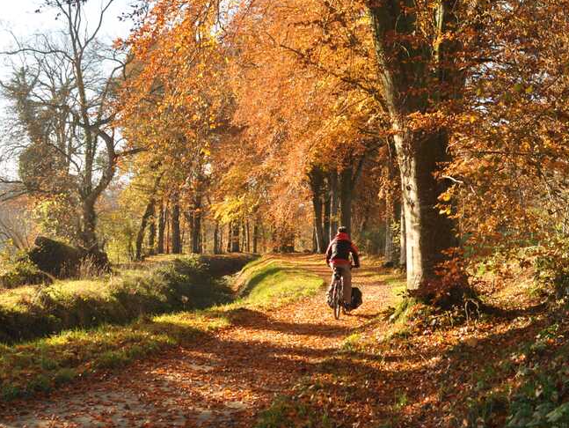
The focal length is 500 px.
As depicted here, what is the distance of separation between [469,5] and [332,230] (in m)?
23.0

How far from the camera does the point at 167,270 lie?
21.6 metres

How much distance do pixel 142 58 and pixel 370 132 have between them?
1065cm

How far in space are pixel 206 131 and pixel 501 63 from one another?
19.9ft

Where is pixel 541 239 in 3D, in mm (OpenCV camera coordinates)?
(3538, 345, 6820)

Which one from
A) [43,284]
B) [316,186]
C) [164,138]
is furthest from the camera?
[316,186]

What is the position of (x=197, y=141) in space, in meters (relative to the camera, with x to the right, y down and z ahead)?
(-1.78, -1.49, 10.35)

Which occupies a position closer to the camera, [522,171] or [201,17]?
[522,171]

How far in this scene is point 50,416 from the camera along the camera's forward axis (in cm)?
645

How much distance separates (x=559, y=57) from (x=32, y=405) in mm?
7916

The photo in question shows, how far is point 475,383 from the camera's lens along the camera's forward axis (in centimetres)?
542

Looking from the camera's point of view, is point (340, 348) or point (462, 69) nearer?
point (462, 69)

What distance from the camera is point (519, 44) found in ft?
21.4

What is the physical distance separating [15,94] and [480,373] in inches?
958

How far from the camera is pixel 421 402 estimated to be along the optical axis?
579cm

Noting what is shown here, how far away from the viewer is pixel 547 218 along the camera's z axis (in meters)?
7.59

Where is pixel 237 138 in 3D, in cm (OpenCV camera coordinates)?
(-253, -409, 2740)

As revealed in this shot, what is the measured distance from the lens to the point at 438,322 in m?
8.25

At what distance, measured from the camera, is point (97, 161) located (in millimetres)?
27946

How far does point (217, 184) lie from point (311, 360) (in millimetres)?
21893

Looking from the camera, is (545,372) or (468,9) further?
(468,9)

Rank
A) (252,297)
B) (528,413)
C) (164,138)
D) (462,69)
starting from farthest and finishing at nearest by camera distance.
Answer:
(252,297)
(164,138)
(462,69)
(528,413)

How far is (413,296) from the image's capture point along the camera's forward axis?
28.2ft
